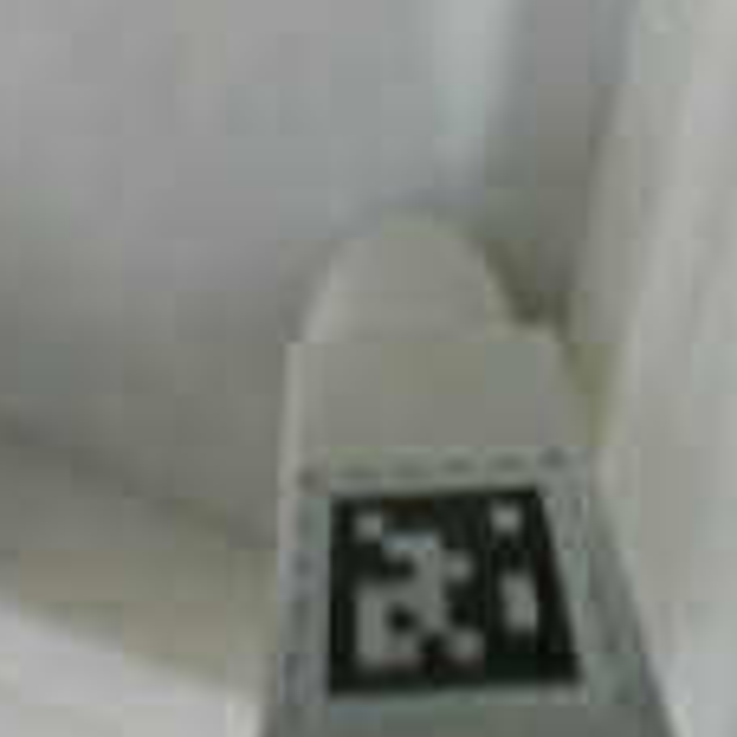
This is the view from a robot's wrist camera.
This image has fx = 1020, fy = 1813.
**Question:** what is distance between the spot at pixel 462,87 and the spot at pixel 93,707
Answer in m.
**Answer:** 0.068

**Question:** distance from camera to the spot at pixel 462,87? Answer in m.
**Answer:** 0.143

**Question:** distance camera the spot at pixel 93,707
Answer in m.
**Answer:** 0.132

